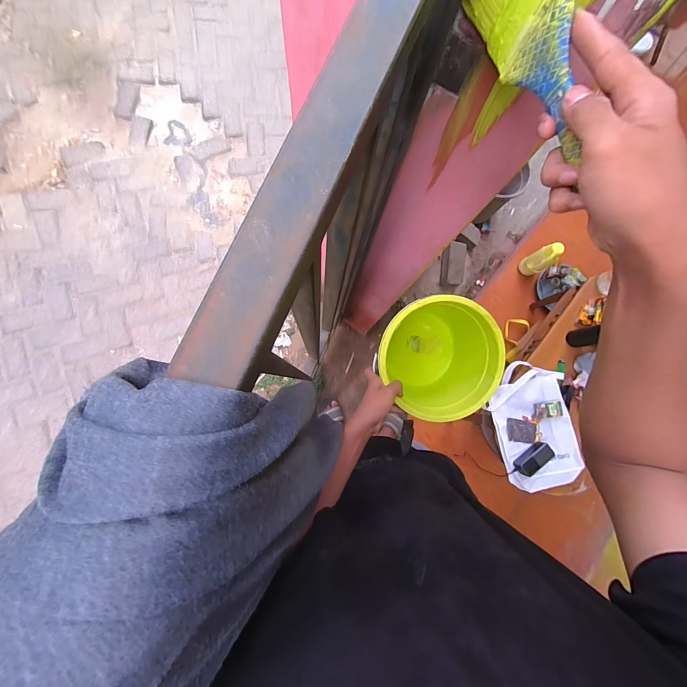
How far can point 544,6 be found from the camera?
213mm

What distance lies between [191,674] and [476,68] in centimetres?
51.5

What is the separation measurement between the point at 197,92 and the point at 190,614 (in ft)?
8.187

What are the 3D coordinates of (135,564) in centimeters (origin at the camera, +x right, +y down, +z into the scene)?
(-7.8, 8.3, 11.5)

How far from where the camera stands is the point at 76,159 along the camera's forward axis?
177.8cm

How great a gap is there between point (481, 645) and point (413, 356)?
58.7 centimetres

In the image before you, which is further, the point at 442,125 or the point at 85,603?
the point at 442,125

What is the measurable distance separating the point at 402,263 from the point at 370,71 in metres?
0.601

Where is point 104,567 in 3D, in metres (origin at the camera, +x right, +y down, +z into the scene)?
(-0.087, 0.082, 0.112)

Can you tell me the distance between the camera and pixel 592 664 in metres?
0.176

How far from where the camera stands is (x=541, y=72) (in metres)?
0.232

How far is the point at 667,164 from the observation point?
0.176 m

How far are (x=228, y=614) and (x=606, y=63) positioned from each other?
407 millimetres

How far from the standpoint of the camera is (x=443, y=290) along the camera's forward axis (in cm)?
159.8

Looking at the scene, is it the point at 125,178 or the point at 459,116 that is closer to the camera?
the point at 459,116

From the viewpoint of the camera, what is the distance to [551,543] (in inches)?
51.26

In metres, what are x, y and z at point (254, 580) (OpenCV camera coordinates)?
(-0.056, 0.150, 0.194)

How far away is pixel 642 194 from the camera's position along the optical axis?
18.1 cm

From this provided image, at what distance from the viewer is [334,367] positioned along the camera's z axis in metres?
1.592

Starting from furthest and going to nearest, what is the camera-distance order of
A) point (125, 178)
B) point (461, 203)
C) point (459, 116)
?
point (125, 178), point (461, 203), point (459, 116)

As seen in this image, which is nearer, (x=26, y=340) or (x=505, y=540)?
(x=505, y=540)

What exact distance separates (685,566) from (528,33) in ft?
1.297

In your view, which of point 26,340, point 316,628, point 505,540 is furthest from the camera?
point 26,340
